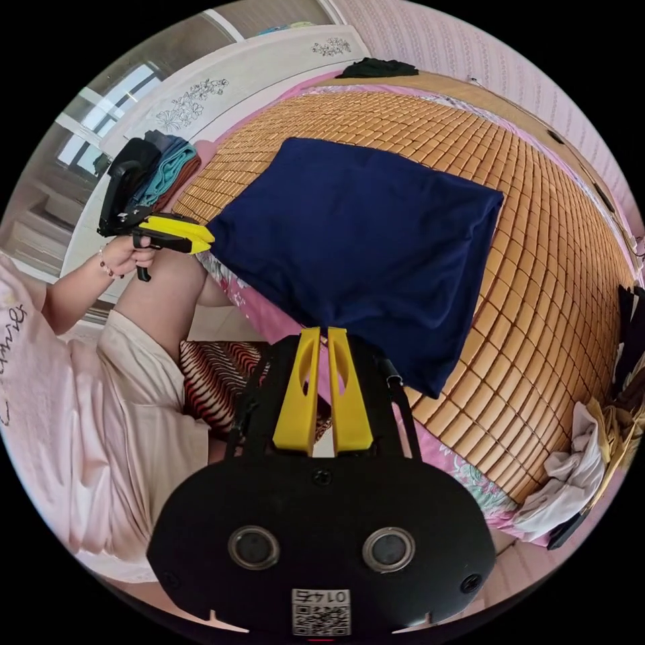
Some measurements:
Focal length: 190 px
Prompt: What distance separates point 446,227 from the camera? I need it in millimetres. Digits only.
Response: 212

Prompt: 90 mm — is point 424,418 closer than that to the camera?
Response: no

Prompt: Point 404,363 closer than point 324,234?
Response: yes

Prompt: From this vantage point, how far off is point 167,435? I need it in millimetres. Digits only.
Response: 210

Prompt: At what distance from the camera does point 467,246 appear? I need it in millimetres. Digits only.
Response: 197

